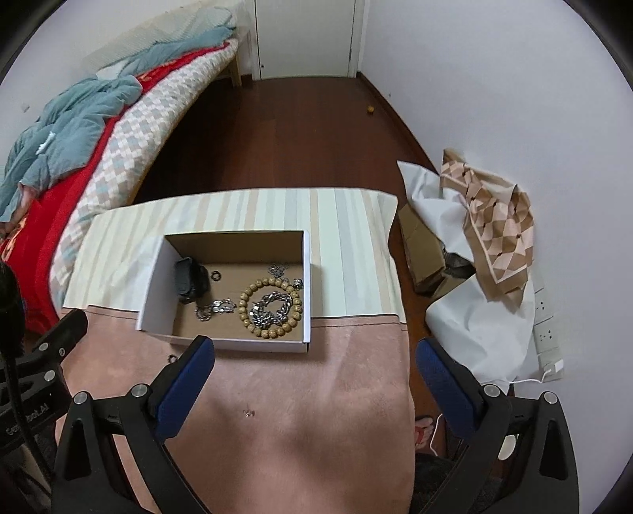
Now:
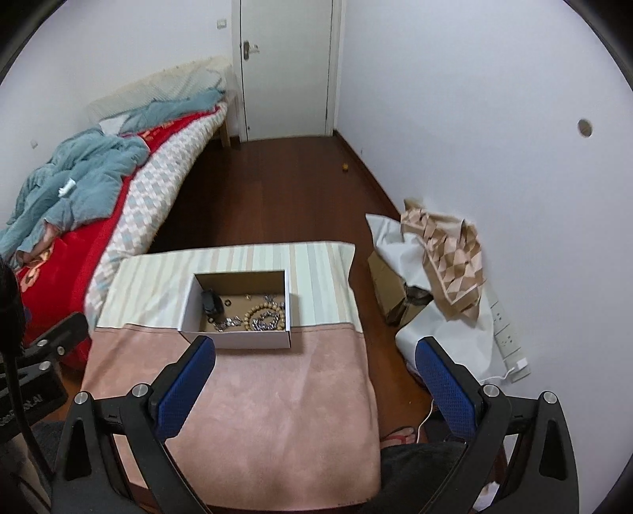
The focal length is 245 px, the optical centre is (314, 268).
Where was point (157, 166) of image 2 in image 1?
[149, 103]
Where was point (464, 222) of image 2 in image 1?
[516, 188]
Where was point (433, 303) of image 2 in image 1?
[475, 278]
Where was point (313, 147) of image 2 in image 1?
[334, 87]
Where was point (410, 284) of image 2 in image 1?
[449, 250]
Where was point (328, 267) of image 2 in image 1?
[365, 225]
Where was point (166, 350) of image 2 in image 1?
[134, 342]
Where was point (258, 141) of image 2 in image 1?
[273, 80]
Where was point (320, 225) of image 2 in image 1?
[341, 170]
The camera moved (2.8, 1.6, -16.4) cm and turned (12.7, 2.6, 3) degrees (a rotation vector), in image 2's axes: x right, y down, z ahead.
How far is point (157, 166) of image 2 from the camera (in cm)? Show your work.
Same point in image 1: (149, 103)
Lens distortion: too large to triangulate
Depth by eye ≈ 79.5 cm
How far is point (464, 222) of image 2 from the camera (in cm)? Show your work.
Same point in image 1: (516, 188)
Lens distortion: too large to triangulate
Depth by eye ≈ 73.3 cm
